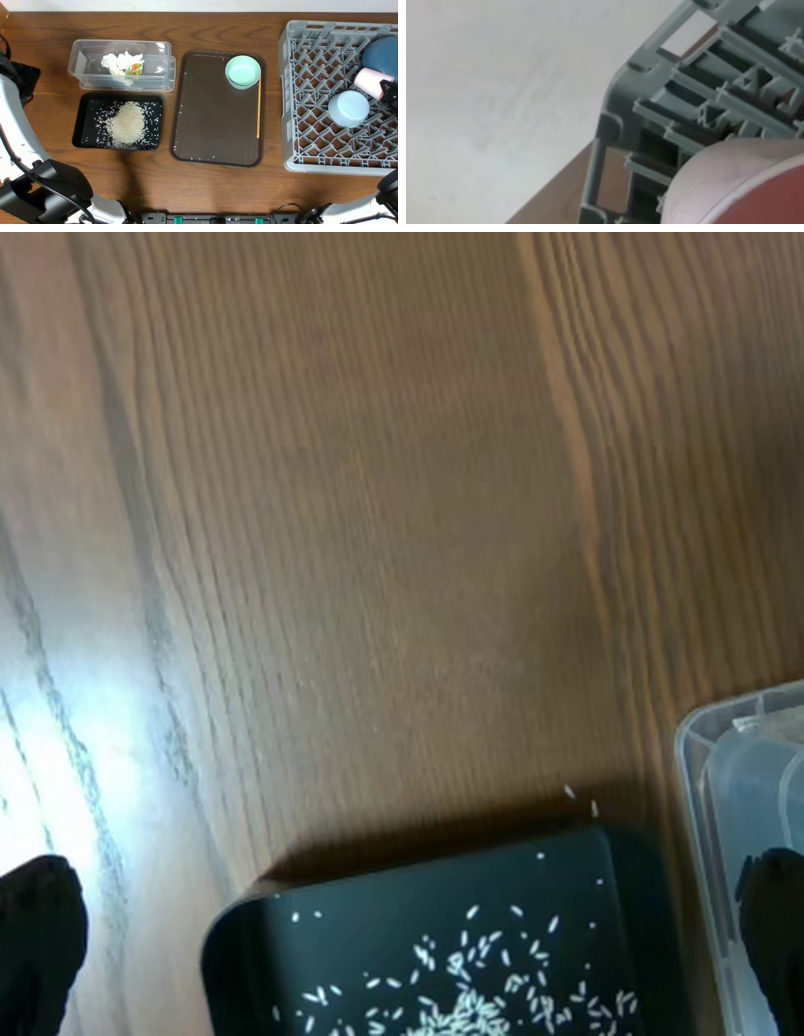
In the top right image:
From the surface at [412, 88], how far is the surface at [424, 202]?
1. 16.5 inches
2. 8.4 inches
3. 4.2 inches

1. 16.5 inches

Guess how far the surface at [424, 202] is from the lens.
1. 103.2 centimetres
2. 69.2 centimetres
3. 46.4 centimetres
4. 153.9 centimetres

1. 103.2 centimetres

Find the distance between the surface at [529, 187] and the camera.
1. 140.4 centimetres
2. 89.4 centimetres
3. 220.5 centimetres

2. 89.4 centimetres

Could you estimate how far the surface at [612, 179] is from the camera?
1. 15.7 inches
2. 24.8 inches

1. 15.7 inches

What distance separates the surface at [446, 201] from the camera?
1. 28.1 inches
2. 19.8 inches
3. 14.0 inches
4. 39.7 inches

4. 39.7 inches

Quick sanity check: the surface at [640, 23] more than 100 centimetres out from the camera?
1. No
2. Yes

1. No

